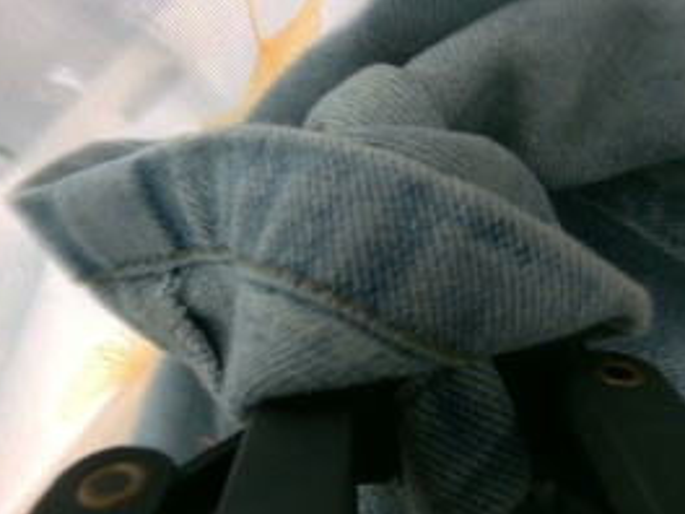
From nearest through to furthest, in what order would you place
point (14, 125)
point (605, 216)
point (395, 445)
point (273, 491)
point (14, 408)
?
point (273, 491) → point (395, 445) → point (605, 216) → point (14, 408) → point (14, 125)

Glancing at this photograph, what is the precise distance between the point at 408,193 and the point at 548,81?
0.04 m

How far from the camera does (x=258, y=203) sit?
7.8 centimetres

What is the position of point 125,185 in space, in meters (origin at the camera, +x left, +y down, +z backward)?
(0.034, -0.011, -0.092)

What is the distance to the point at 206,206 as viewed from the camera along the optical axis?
0.09 m

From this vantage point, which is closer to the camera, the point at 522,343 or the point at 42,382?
the point at 522,343

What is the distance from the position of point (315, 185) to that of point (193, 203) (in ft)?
0.08

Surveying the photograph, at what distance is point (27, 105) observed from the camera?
0.42m

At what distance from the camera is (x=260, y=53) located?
0.33m

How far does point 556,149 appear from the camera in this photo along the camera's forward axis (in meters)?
0.10

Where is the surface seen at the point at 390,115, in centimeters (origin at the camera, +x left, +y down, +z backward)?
(-0.8, -2.2, -8.6)

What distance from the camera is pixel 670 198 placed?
107 mm

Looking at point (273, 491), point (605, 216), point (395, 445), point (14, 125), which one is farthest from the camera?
point (14, 125)

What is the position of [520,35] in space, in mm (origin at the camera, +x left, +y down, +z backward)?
(-30, -37, -91)

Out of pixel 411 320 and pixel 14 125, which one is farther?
pixel 14 125

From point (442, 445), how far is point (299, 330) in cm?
2.5

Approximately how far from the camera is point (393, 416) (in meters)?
0.08

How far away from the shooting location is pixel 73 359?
0.26 m

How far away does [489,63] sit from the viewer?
91 millimetres

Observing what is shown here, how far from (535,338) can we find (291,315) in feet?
0.11

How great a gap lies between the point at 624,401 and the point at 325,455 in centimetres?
3.5

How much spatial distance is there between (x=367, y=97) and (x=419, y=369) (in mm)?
44

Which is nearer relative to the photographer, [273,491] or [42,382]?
[273,491]
